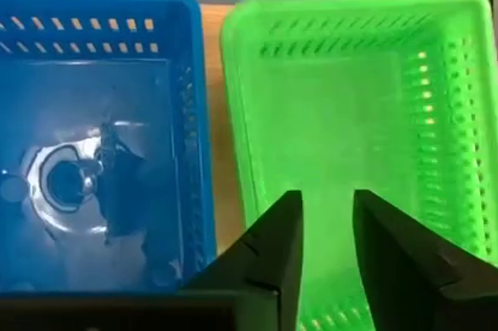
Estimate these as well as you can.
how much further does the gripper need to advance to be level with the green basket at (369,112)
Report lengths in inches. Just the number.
5.3
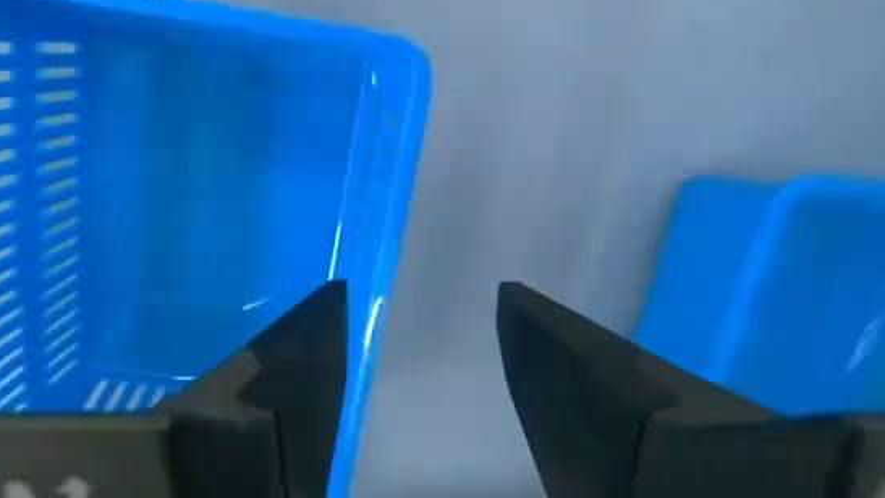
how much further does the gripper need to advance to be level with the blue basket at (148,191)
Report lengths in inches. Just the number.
2.8
